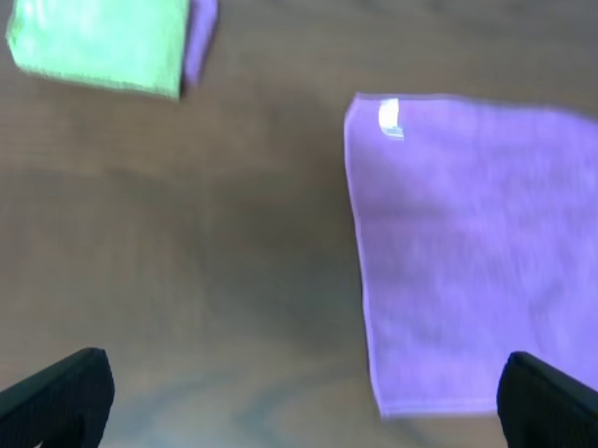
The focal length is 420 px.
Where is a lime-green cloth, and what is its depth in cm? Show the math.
Location: (97, 37)
Endpoints: (7, 25), (184, 42)
Span in the image = √((184 − 7)² + (42 − 25)²) = 178 px
Physical span ≈ 16.7 cm
Depth = focal length × physical span ÷ span in the image = 420 × 16.7 ÷ 178 = 39.4 cm
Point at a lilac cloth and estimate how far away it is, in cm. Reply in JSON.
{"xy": [516, 259], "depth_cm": 38.5}
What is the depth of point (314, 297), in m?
0.36
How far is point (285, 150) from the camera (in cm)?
42.2
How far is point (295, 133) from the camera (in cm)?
43.1
